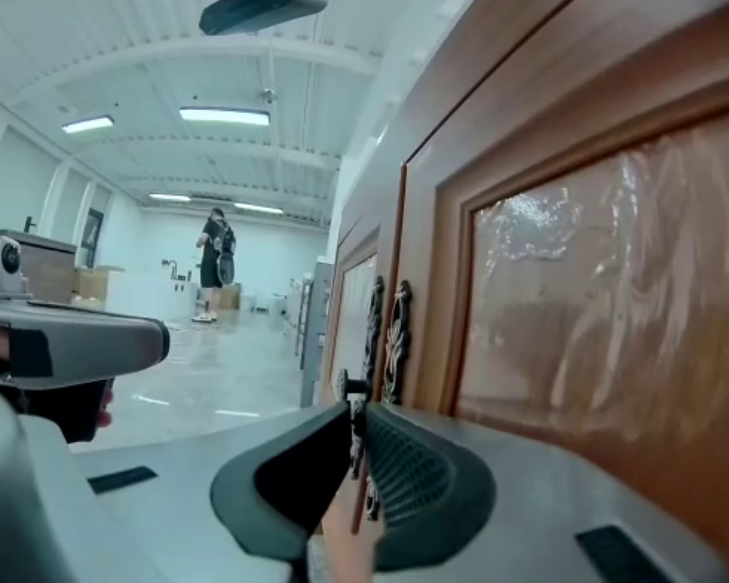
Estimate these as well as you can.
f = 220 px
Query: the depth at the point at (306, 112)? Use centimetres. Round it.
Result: 241 cm
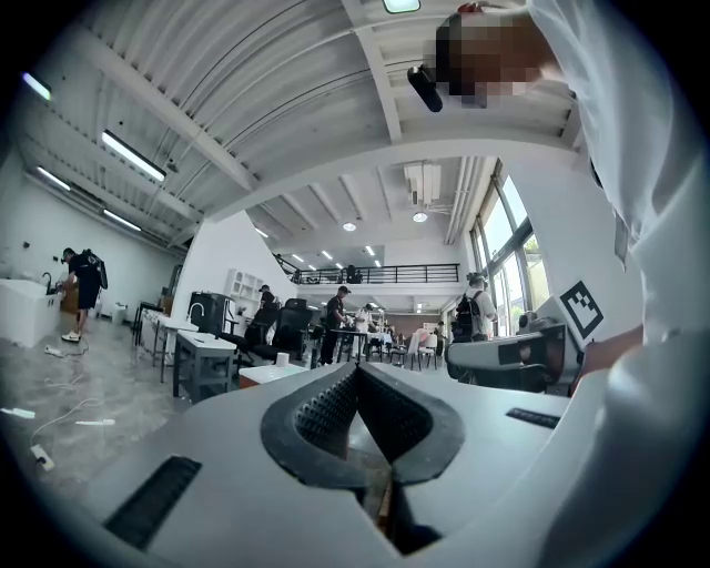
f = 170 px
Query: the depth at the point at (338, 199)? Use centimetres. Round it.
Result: 721 cm
